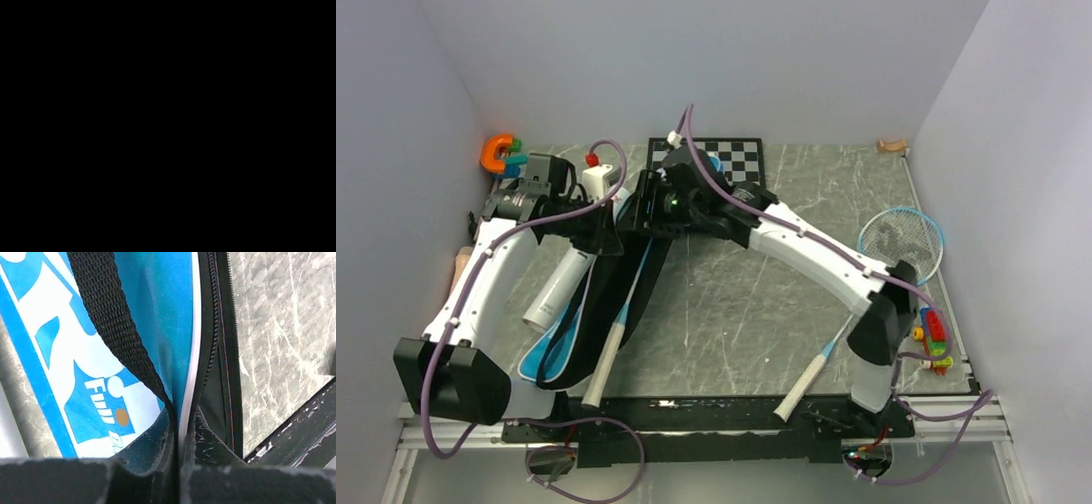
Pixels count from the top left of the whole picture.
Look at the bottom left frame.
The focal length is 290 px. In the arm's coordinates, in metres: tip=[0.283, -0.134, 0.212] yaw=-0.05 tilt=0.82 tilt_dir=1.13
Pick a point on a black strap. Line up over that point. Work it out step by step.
Black strap: at (97, 287)
Spot straight below the gripper: (127, 365)
Offset right in the picture ≈ -0.042 m
Offset up in the picture ≈ 0.057 m
Picture right, in the arm's axes = (cos(yaw), sin(yaw)) = (cos(-0.05), sin(-0.05)) = (0.999, -0.050)
Picture up, in the arm's axes = (-sin(yaw), cos(yaw)) = (0.050, 0.999)
Move = offset right × picture right + offset up × picture up = -0.042 × (0.999, -0.050) + 0.057 × (0.050, 0.999) = (-0.039, 0.059) m
Goal = tip + move = (0.283, -0.134) + (-0.039, 0.059) = (0.244, -0.075) m
Length of the move = √((-0.039)² + 0.059²) = 0.071 m
Already lined up (within 0.02 m)? 0.071 ≥ 0.02, so no
